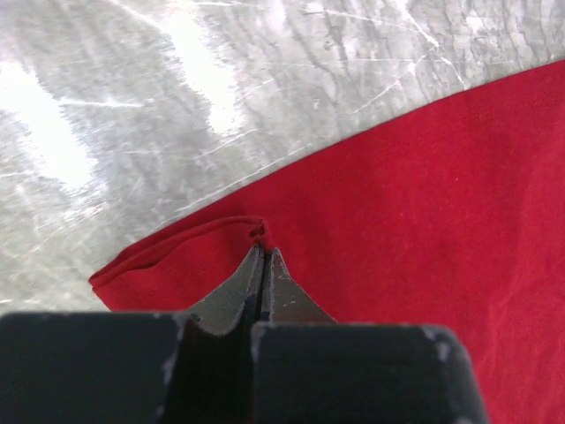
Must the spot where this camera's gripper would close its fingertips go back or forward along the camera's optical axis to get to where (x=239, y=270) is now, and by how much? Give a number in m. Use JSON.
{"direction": "back", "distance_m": 0.037}

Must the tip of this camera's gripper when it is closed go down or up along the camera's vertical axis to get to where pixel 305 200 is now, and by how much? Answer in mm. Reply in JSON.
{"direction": "up", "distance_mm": 26}

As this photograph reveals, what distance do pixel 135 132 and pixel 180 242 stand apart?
0.065 metres

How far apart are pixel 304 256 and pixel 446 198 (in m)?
0.110

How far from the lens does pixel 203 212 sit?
0.203 m

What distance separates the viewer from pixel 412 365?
0.101 feet

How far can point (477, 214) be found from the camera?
251 millimetres

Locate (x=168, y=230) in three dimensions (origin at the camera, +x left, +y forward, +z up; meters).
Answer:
(0.066, 0.200, -0.010)

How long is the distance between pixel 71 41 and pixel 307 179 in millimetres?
141

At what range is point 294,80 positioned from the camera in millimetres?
197

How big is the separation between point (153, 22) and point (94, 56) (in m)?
0.033

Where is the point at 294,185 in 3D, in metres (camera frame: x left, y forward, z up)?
(-0.008, 0.211, 0.017)

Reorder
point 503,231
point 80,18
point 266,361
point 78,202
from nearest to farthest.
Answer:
point 266,361, point 80,18, point 78,202, point 503,231

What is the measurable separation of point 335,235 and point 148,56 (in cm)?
14.9

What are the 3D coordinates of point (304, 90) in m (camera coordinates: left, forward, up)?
(-0.013, 0.200, 0.072)

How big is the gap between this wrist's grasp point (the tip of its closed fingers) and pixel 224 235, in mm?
56

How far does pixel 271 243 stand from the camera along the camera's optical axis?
0.212m

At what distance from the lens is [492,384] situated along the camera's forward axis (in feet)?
1.012

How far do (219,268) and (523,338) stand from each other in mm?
280

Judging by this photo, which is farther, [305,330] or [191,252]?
[191,252]

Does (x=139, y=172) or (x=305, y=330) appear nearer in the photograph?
(x=305, y=330)

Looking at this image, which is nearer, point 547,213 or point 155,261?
point 155,261

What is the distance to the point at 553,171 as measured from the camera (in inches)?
10.15

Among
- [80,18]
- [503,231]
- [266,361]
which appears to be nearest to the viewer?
[266,361]

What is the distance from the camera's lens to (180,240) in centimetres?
19.6

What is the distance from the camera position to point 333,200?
0.219 meters

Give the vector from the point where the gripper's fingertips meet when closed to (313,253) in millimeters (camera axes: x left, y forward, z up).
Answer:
(-27, 75, -7)
